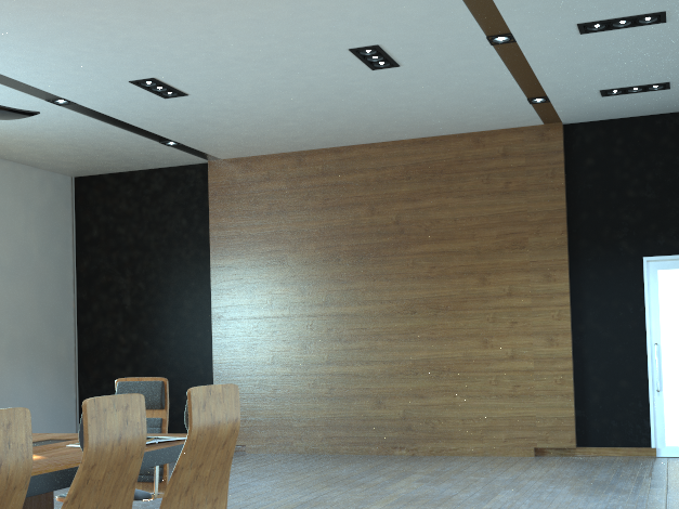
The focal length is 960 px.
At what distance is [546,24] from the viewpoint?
752 cm

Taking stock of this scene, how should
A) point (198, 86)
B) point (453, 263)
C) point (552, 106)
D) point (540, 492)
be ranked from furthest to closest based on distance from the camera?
point (453, 263) → point (552, 106) → point (198, 86) → point (540, 492)

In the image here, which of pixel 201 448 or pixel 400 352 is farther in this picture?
pixel 400 352

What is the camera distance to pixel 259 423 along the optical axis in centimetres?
1178

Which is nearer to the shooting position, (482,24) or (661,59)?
(482,24)

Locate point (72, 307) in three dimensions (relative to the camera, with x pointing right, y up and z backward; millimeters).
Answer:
(-3616, -711, -12881)

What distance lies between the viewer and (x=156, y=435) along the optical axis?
18.1 ft

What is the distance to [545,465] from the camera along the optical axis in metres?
9.88

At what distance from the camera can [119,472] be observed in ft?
12.0

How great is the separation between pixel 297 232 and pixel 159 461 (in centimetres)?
721

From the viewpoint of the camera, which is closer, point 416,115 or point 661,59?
point 661,59

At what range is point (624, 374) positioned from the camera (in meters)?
10.5

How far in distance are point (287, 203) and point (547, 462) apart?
4406 mm

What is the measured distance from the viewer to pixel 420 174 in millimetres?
11344

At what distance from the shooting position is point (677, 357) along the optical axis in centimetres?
1034

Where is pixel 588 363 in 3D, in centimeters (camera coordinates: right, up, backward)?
(276, -121, -1062)

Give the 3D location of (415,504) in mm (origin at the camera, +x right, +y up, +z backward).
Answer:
(611, -2012, -7650)

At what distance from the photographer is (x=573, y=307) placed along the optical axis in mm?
10727

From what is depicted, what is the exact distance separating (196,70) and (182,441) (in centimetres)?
420

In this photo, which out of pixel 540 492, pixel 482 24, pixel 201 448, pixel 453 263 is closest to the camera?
pixel 201 448

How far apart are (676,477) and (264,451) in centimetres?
498

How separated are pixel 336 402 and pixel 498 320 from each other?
86.2 inches

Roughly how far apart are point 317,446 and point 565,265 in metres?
3.61
